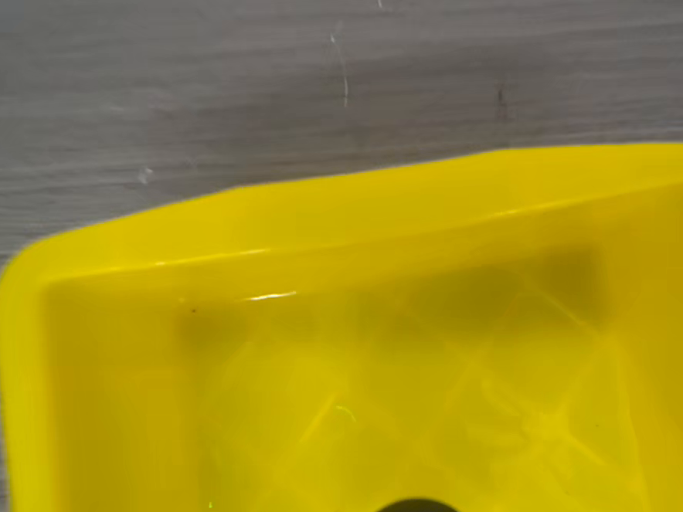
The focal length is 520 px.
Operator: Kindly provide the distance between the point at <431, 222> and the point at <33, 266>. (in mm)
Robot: 88 millimeters.
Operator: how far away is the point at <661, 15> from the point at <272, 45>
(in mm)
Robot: 157 millimeters.
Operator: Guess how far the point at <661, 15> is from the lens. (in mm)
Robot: 191 millimeters.
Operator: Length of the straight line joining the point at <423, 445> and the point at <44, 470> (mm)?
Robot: 105 millimeters.
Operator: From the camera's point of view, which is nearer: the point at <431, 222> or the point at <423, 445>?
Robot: The point at <431, 222>.
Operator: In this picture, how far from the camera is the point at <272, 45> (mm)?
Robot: 214 millimeters.
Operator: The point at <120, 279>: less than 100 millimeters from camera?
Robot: No.
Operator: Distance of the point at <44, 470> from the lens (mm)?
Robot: 126 millimeters.
